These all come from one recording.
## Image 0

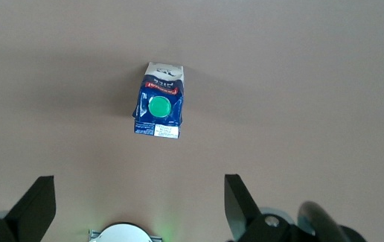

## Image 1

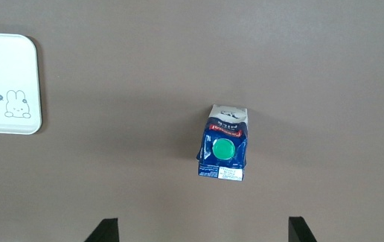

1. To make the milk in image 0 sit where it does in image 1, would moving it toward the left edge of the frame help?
No.
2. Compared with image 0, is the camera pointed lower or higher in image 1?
Higher.
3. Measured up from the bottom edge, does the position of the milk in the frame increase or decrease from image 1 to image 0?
Increase.
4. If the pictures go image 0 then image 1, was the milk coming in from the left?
Yes.
